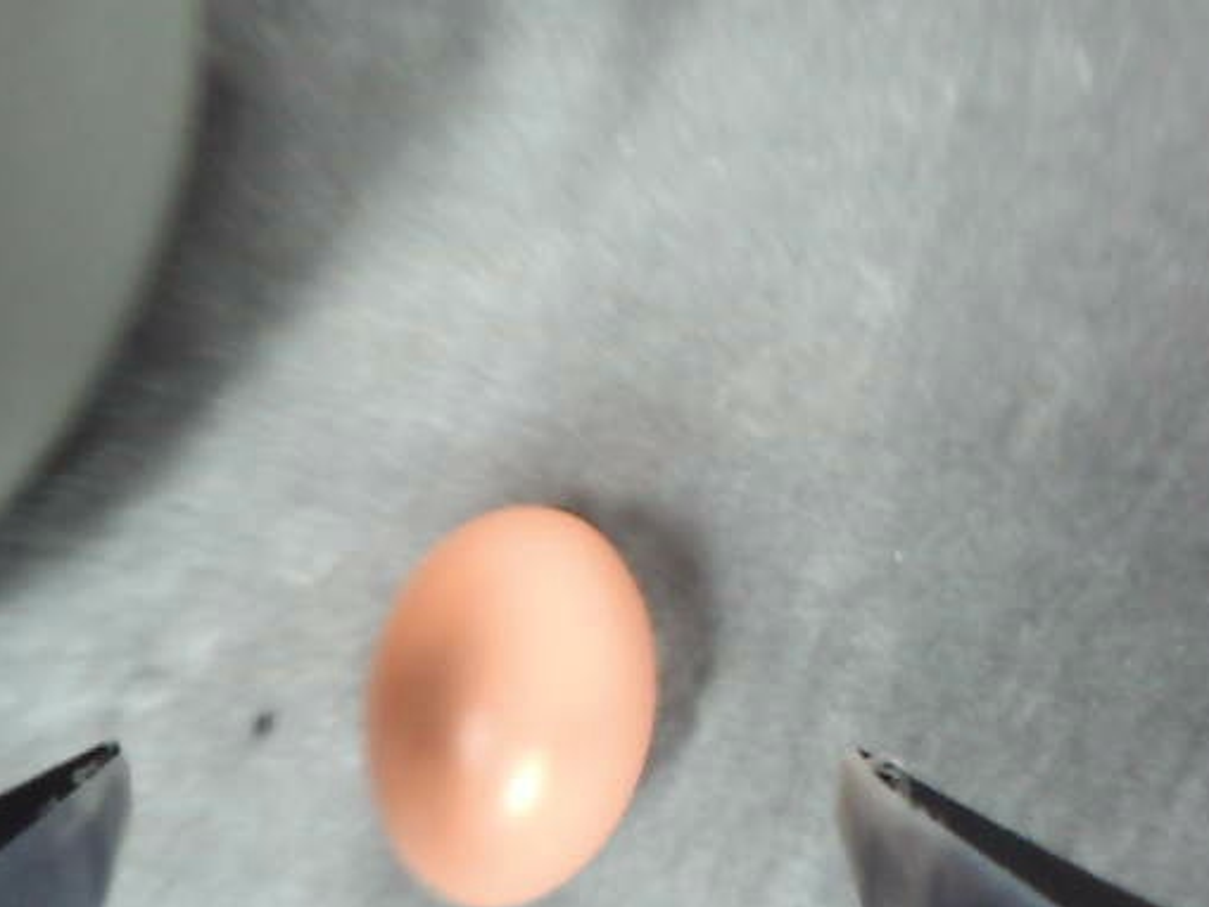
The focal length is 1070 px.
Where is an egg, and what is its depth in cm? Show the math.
Pixel: (514, 682)
Edge pixels: (369, 700), (654, 715)
Apparent size = √((654 - 369)² + (715 - 700)²) = 285 px
Actual size ≈ 4.1 cm
Depth = focal length · actual size / apparent size = 1070 · 4.1 / 285 = 15.4 cm
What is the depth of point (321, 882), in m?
0.180
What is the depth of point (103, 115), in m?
0.166
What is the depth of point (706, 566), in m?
0.182
